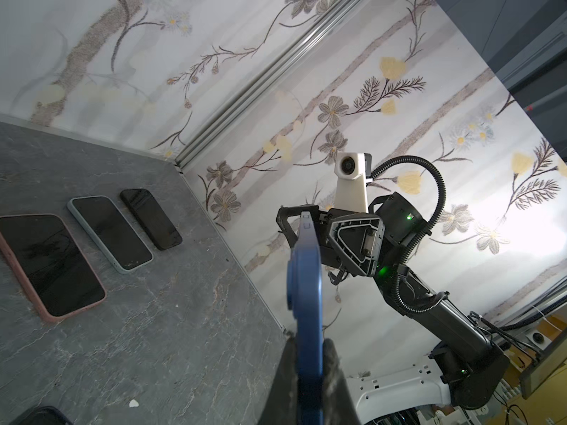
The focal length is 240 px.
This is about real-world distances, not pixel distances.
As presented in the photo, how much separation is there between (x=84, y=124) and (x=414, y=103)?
0.872 metres

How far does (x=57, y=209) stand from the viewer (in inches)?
17.07

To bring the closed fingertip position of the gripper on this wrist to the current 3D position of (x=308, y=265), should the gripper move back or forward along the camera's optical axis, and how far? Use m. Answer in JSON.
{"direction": "back", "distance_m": 0.018}

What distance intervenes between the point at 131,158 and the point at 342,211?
1.989 feet

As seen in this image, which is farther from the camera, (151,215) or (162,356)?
(151,215)

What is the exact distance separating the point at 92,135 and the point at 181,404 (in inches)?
23.09

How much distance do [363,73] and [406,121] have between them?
0.199m

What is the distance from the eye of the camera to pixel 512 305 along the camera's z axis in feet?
2.091

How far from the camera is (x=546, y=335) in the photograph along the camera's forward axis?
58.0cm

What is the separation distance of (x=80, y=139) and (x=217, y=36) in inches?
15.28

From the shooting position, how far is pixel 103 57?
1.686 feet

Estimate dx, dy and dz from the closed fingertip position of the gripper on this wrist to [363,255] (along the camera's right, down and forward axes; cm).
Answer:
(7.6, -0.7, 15.5)

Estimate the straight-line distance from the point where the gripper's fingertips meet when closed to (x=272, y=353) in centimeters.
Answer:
61.0

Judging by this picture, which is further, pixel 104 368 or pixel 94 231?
pixel 94 231

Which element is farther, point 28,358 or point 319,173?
point 319,173

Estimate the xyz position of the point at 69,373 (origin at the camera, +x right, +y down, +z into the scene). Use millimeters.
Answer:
(-251, 179, 319)

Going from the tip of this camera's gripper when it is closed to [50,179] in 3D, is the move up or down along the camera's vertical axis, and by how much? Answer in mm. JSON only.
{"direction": "up", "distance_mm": 102}

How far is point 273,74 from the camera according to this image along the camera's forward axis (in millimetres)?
799

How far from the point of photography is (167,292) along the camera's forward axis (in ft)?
1.630

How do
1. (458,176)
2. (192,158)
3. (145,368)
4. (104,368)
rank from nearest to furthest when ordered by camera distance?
(104,368)
(145,368)
(458,176)
(192,158)

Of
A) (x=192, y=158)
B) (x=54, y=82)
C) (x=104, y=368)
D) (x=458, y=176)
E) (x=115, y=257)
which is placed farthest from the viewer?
(x=192, y=158)

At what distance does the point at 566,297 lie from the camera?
573 mm

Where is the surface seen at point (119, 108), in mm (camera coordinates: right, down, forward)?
(-384, -234, 617)

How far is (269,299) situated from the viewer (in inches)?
33.09

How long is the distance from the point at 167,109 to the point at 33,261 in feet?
1.577

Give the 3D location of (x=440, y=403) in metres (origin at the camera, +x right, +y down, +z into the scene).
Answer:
(0.276, 0.314, 0.389)

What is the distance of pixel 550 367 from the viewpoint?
1.764 feet
